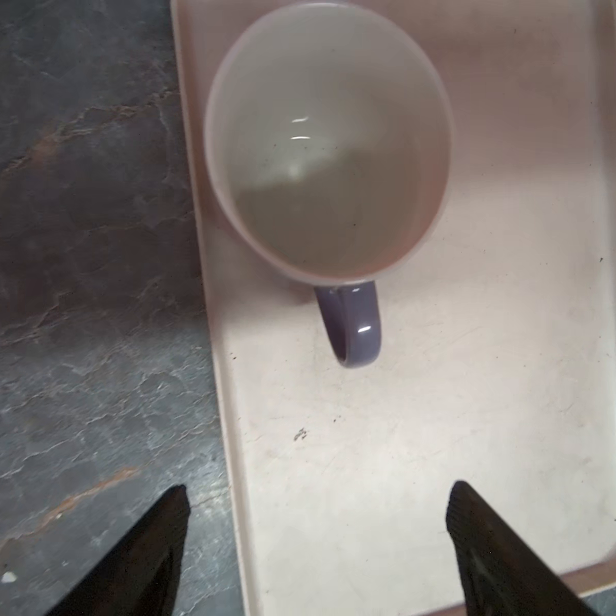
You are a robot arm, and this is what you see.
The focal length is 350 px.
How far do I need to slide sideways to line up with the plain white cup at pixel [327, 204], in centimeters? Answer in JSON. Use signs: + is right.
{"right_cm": 0.5}
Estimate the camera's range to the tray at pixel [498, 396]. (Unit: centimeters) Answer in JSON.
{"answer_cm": 22.5}
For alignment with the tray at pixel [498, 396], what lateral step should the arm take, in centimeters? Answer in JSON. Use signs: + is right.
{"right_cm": 11.7}
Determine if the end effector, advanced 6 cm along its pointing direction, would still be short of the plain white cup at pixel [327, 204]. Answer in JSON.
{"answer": true}
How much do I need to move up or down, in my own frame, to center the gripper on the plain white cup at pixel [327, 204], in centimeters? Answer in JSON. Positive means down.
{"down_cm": -4.8}
